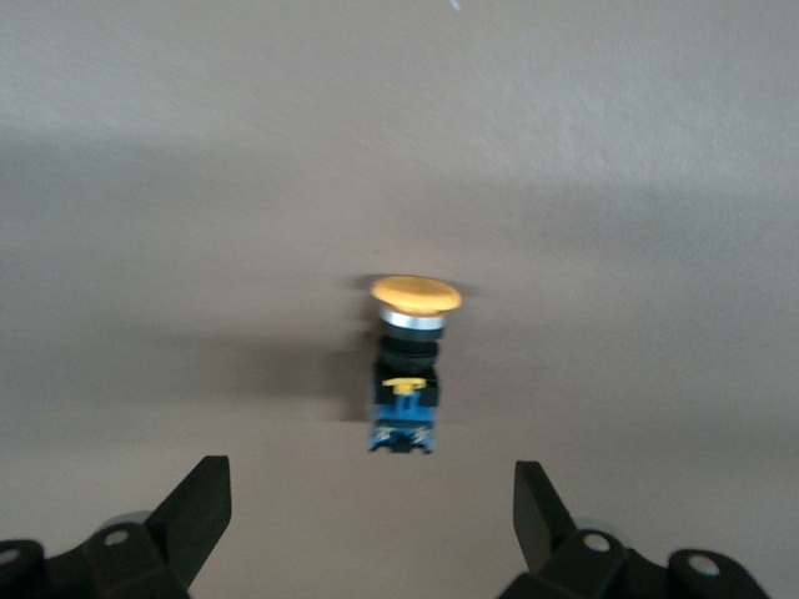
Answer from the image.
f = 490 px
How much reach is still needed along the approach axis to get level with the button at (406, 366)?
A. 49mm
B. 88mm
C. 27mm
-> A
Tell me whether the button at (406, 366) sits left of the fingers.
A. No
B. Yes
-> A
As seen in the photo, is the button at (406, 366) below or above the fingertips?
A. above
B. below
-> A
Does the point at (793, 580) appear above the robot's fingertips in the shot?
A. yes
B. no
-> B
